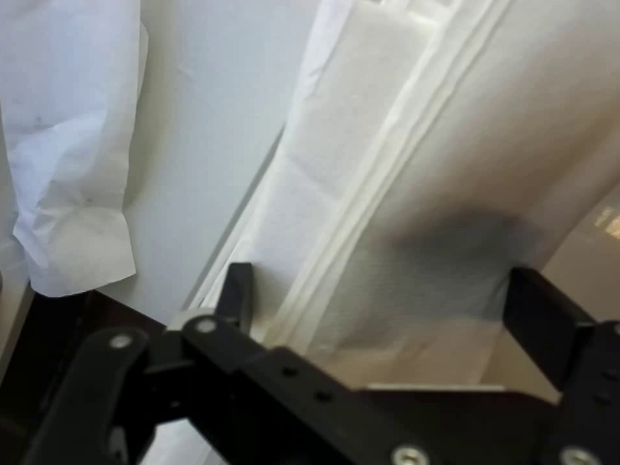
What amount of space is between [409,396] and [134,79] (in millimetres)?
259

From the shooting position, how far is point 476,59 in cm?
11.1

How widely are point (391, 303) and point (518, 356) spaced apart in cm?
25.1

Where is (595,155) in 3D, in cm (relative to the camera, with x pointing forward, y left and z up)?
(13.5, -7.9, 2.1)

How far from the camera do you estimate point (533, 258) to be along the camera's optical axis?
0.508 feet

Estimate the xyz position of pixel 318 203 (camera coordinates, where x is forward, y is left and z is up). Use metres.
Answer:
(0.138, -0.002, 0.009)

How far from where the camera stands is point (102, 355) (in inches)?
3.96

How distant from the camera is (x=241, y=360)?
0.319 feet

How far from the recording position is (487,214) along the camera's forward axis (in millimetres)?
137

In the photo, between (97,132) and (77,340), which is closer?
(97,132)

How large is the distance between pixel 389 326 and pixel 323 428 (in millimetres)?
77

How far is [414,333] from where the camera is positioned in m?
0.156

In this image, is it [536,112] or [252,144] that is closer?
[536,112]

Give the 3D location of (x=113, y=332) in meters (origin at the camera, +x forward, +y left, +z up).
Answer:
(0.106, 0.045, -0.023)

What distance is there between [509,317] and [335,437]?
0.352 ft

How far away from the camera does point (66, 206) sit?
0.301 m

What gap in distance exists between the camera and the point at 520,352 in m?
0.352

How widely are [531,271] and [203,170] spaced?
0.230 m

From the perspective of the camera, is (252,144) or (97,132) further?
(252,144)

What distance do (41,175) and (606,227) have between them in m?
0.365

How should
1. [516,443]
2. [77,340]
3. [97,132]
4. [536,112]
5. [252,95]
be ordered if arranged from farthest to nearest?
[77,340]
[252,95]
[97,132]
[536,112]
[516,443]

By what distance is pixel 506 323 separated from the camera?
0.534ft

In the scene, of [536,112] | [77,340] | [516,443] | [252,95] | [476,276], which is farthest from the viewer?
[77,340]
